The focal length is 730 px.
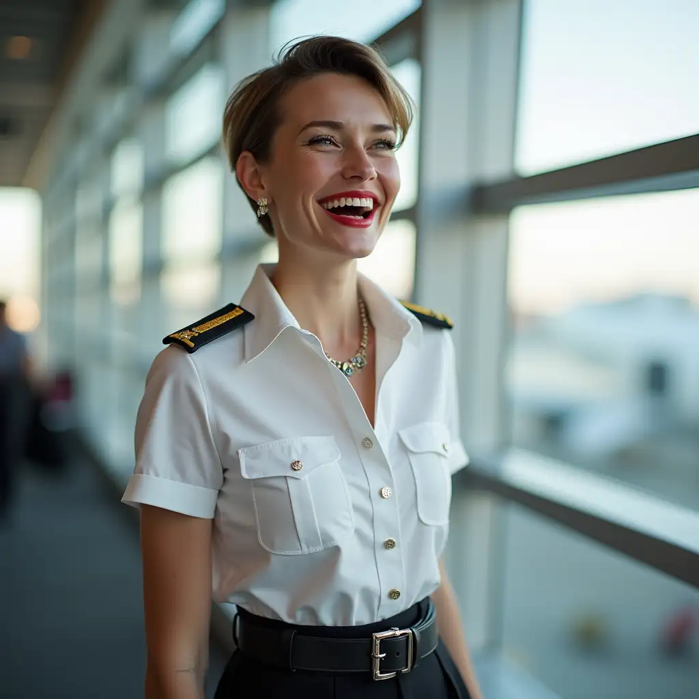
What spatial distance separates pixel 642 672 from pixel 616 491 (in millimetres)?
18688

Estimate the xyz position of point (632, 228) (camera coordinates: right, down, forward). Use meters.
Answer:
(3.94, -1.69, 10.15)

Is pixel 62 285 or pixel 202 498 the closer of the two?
pixel 202 498

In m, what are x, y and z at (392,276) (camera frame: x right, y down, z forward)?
(0.14, -0.24, 2.41)

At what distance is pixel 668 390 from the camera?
3669 centimetres

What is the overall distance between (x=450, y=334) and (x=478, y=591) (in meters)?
0.74

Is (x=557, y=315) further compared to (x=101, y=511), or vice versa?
(x=557, y=315)

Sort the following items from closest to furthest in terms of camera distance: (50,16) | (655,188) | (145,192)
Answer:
(655,188), (145,192), (50,16)

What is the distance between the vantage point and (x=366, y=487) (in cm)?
120

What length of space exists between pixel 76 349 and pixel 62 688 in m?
7.20

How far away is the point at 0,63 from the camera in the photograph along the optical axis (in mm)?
8047

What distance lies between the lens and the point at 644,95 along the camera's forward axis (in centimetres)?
158

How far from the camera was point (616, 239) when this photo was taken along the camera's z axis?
24891mm

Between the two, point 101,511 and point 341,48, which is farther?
point 101,511

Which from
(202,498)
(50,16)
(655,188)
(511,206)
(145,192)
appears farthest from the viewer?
(50,16)

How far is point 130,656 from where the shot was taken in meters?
3.13

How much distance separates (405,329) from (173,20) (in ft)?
14.4

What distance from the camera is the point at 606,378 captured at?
4000cm

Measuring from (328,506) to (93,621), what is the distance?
279 centimetres

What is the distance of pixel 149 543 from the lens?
3.77ft

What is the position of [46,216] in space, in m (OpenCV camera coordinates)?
(-6.17, -2.70, 14.82)

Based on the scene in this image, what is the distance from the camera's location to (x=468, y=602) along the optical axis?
80.9 inches

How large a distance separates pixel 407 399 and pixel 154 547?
502 mm
